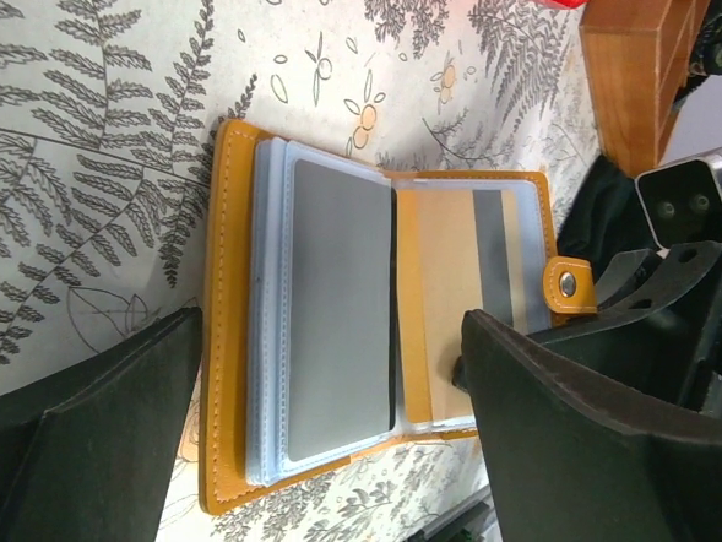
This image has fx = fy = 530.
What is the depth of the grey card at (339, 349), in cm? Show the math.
Real size ≈ 8.4 cm
Edges: (337, 447), (343, 172)
Size in pixels = √((343 - 337)² + (447 - 172)²) = 275 px
Distance from the camera = focal length · real size / size in pixels = 530 · 8.4 / 275 = 16.2 cm
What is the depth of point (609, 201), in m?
0.494
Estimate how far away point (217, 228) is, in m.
0.137
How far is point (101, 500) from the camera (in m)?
0.088
